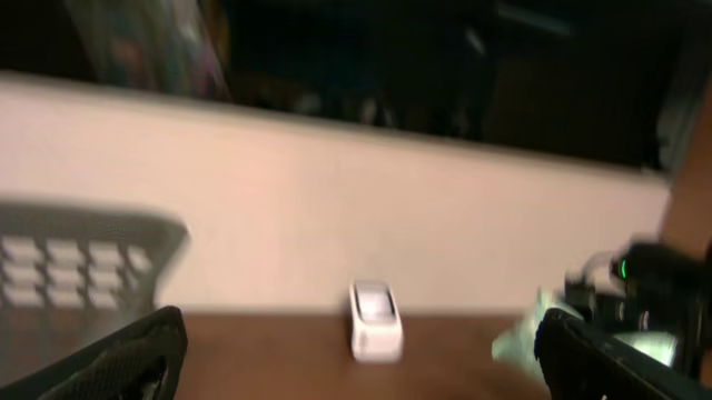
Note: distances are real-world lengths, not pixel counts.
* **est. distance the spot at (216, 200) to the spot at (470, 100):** 55 centimeters
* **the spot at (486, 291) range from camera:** 84 centimeters
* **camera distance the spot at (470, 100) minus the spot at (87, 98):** 20 centimeters
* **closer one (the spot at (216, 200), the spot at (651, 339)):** The spot at (651, 339)
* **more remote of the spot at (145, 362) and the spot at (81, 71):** The spot at (81, 71)
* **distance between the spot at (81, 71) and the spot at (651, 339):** 82 centimeters
